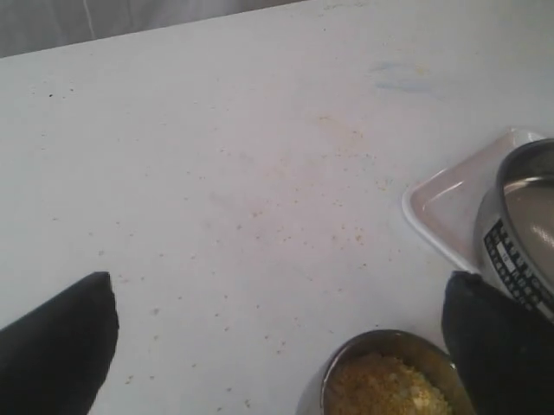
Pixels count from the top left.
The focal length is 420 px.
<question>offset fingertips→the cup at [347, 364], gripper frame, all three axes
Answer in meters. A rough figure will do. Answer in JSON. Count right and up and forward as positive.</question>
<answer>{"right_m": 0.03, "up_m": -0.07, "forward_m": 0.05}</answer>
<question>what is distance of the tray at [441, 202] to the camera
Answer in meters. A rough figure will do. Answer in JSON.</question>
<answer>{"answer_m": 0.34}</answer>
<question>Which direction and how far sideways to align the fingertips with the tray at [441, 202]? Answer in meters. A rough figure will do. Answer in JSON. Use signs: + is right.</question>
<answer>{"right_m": 0.13}</answer>
